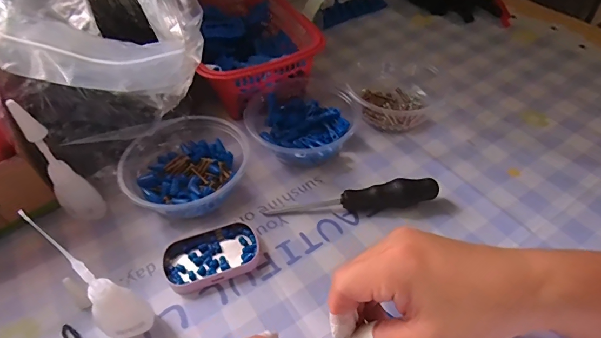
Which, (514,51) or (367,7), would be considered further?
(367,7)

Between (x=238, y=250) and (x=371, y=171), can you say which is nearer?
(x=238, y=250)

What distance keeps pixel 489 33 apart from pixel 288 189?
1.319 feet

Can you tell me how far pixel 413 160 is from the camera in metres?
0.40

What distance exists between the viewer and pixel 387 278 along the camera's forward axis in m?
0.22

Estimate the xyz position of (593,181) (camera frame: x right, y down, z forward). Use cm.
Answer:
(28.2, 1.2, 37.7)

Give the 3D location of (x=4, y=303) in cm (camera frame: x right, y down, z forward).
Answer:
(-23.9, 10.8, 31.6)

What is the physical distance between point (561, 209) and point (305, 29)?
32.5 cm

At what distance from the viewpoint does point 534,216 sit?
0.35 metres

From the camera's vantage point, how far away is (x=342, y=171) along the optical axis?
1.312 feet

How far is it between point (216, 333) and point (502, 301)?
7.81 inches

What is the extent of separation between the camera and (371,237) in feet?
1.14

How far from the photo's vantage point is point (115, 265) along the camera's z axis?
33.5 cm

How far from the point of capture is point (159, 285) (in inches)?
12.63

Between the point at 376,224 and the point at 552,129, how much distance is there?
0.780 feet

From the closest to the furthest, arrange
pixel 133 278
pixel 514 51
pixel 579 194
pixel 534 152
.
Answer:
pixel 133 278 < pixel 579 194 < pixel 534 152 < pixel 514 51

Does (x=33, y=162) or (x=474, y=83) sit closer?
(x=33, y=162)

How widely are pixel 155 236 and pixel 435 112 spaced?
0.33 meters

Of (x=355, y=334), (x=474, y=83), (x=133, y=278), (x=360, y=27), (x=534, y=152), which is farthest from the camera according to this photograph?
(x=360, y=27)

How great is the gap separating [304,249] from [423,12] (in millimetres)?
469

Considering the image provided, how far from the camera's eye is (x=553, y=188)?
37.3cm

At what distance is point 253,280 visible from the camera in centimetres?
32.3

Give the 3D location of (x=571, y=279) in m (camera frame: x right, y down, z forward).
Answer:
(0.154, 0.063, 0.221)
